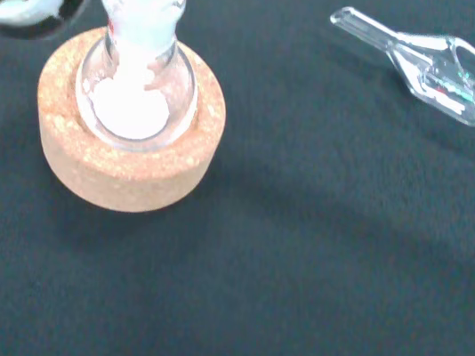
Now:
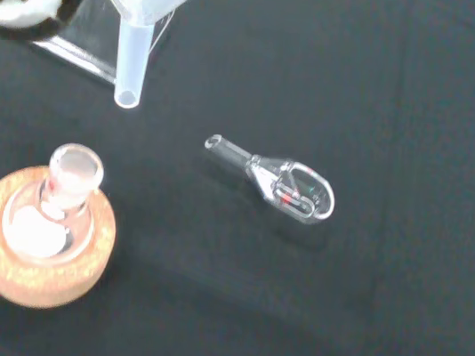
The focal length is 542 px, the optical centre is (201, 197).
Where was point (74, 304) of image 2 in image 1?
[169, 212]
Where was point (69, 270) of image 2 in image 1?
[167, 156]
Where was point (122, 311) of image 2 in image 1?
[232, 223]
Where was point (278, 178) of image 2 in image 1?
[432, 63]
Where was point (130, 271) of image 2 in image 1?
[240, 175]
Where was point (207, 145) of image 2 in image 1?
[334, 19]
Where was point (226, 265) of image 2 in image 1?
[366, 174]
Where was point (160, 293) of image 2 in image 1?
[281, 204]
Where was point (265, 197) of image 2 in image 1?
[412, 89]
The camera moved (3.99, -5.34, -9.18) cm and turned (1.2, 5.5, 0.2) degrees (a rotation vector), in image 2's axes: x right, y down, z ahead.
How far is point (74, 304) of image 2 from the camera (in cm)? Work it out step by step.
In image 1: (169, 212)
Lens distortion: small
Without the rotation = (169, 212) rotated by (-1.2, -5.5, -0.2) degrees = (116, 224)
Parallax in y = 224 − 304 = -80 px
Pixels from centre = 224 − 197 = 27 px
Depth = (focal length × move down − pixels from centre × move ahead) / parallax = (542 × (-5.34) − 27 × (-9.18)) / (-80) = (-2894.28 − (-247.86)) / (-80) = -2646.42 / (-80) = 33.1 cm
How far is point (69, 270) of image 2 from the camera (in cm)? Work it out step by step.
In image 1: (167, 156)
Lens distortion: small
Without the rotation = (167, 156) rotated by (-1.2, -5.5, -0.2) degrees = (114, 167)
Parallax in y = 167 − 270 = -103 px
Pixels from centre = 167 − 197 = -30 px
Depth = (focal length × move down − pixels from centre × move ahead) / parallax = (542 × (-5.34) − (-30) × (-9.18)) / (-103) = (-2894.28 − 275.4) / (-103) = -3169.68 / (-103) = 30.8 cm
